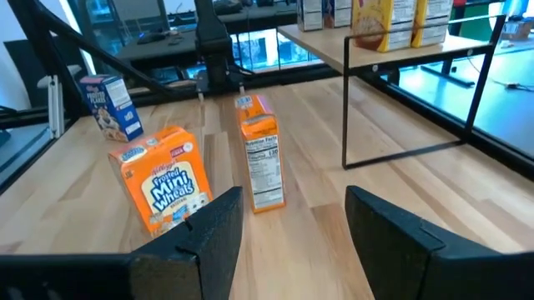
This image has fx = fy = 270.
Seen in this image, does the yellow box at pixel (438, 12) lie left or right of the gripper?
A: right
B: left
A
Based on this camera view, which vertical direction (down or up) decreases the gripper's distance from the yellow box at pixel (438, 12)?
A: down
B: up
B
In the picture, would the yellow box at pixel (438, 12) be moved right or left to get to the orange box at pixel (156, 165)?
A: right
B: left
B
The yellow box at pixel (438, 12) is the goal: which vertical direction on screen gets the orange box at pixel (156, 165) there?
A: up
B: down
A
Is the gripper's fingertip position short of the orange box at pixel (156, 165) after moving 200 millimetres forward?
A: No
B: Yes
A
